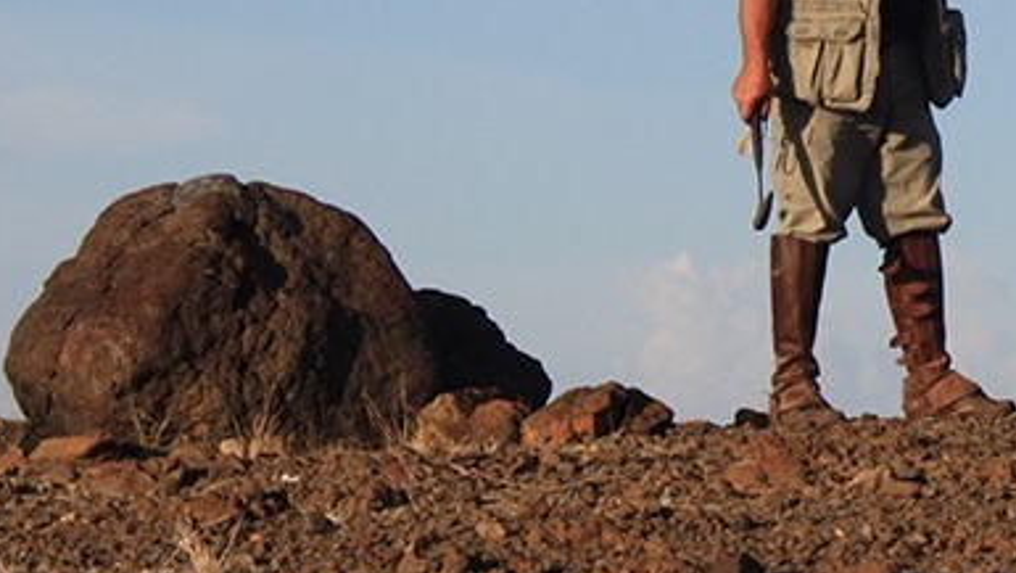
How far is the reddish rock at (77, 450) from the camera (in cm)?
1146.1
